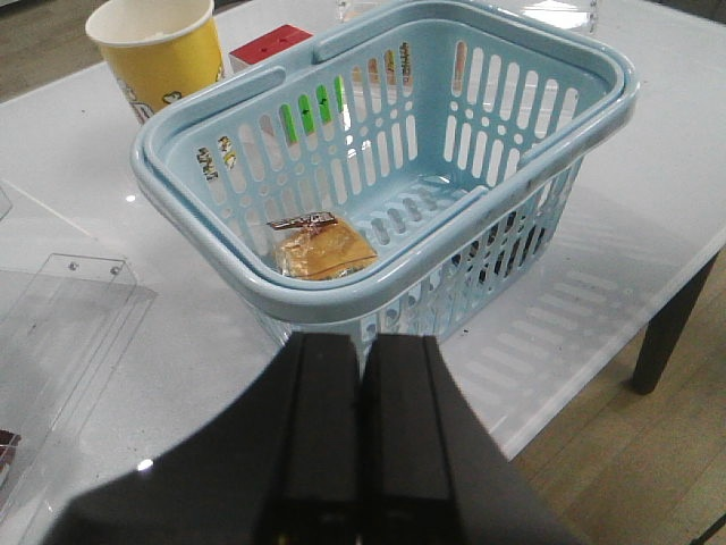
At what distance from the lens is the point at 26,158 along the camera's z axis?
2.271 ft

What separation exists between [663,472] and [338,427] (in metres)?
1.212

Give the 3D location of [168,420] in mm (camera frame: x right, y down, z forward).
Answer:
(-153, 136, 438)

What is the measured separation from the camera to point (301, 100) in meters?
0.464

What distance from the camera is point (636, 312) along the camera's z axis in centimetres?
46.7

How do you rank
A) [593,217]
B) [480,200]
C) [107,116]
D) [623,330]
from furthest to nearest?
[107,116] → [593,217] → [623,330] → [480,200]

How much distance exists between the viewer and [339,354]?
0.105m

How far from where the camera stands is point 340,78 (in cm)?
47.4

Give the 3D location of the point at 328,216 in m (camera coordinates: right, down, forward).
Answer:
(-0.031, -0.028, 0.491)

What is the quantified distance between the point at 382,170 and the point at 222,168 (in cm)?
18.6

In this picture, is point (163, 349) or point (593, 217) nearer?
point (163, 349)

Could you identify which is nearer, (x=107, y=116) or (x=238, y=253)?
(x=238, y=253)

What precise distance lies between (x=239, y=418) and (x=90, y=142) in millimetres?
719

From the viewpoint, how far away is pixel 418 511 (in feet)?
0.221

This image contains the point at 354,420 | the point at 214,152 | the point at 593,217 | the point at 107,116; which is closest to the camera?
the point at 354,420

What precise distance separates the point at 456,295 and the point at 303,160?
0.590ft

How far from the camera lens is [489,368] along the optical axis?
444 mm

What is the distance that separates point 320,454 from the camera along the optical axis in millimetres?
76

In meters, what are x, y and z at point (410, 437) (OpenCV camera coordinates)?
(0.007, 0.027, 0.079)

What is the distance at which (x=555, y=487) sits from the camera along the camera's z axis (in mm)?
1070

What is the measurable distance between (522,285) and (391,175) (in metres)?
0.175

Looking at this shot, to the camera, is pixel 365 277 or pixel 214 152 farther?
pixel 214 152

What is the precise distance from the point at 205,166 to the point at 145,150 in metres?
0.068
